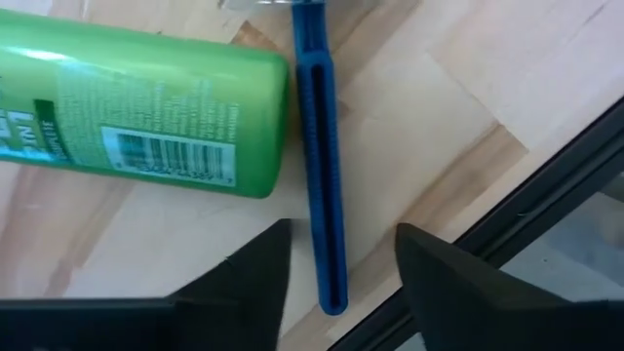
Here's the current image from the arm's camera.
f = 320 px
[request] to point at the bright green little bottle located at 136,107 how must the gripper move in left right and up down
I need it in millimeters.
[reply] left: 50 millimeters, up: 46 millimeters
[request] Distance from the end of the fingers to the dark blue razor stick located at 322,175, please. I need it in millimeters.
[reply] about 30 millimeters
